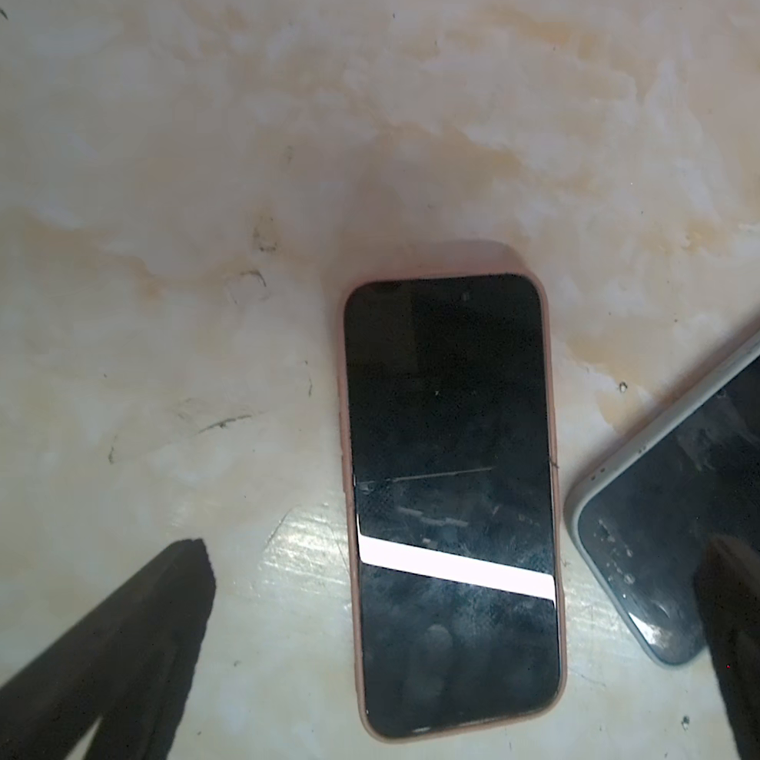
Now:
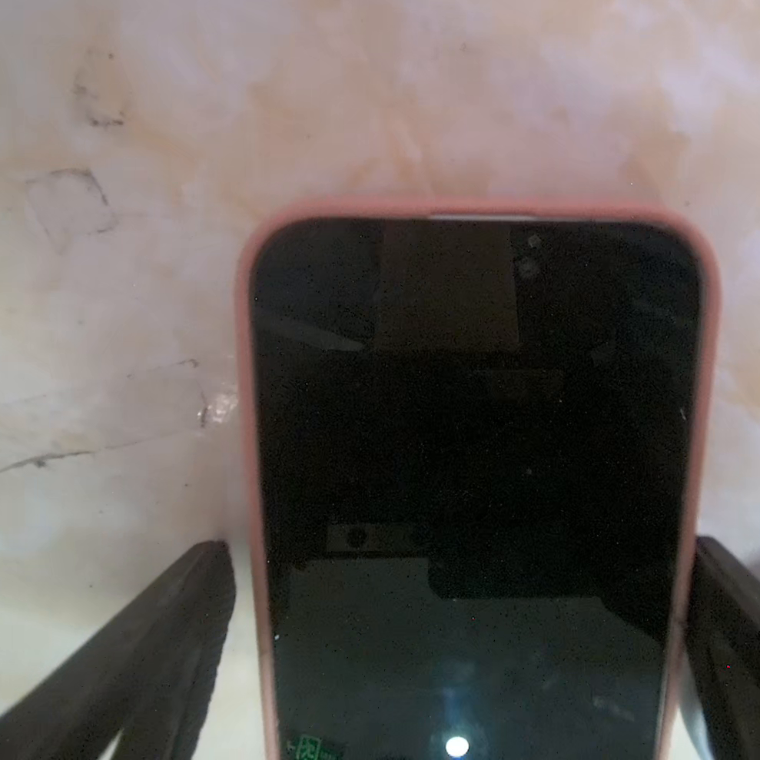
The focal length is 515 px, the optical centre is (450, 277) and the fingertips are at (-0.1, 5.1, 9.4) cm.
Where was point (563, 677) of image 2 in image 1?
[503, 506]
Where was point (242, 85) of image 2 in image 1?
[330, 229]
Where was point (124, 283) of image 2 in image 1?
[272, 323]
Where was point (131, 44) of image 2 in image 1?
[280, 213]
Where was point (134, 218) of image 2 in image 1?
[279, 292]
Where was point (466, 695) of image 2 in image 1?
[453, 520]
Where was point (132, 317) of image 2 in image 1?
[274, 340]
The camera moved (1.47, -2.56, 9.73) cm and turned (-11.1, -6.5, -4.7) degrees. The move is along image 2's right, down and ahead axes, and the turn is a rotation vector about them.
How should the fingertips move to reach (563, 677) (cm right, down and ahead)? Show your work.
In image 1: (503, 506)
Lens distortion: small
With the camera's turn undone = (503, 506) rotated by (11.1, 6.5, 4.7) degrees = (544, 403)
Disparity in y = 403 - 677 = -274 px
Pixels from centre = 403 - 277 = 126 px
Depth = (focal length * move down - pixels from centre * move ahead) / disparity = (515 * (-2.56) - 126 * 9.73) / (-274) = (-1318.4 - 1225.98) / (-274) = -2544.38 / (-274) = 9.3 cm
Right of the camera ≈ 2.0 cm
Down from the camera ≈ 6.8 cm
From the fingertips = (right, down, depth) - fingertips = (2.0, 6.8, 9.3) - (-0.1, 5.1, 9.4) = (2.1, 1.7, -0.1) cm
If I closed now, would that point be between the fingertips? maybe
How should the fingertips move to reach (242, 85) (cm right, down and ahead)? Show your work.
In image 1: (330, 229)
Lens distortion: small
With the camera's turn undone = (330, 229) rotated by (11.1, 6.5, 4.7) degrees = (395, 120)
Disparity in x = 395 - 242 = 153 px
Pixels from centre = 395 - 450 = -55 px
Depth = (focal length * move right - pixels from centre * move ahead) / disparity = (515 * 1.47 - (-55) * 9.73) / 153 = (757.05 - (-535.15)) / 153 = 1292.2 / 153 = 8.4 cm
Right of the camera ≈ -3.4 cm
Down from the camera ≈ -2.9 cm
From the fingertips = (right, down, depth) - fingertips = (-3.4, -2.9, 8.4) - (-0.1, 5.1, 9.4) = (-3.3, -8.0, -1.0) cm
If I closed now, would that point be between the fingertips? no
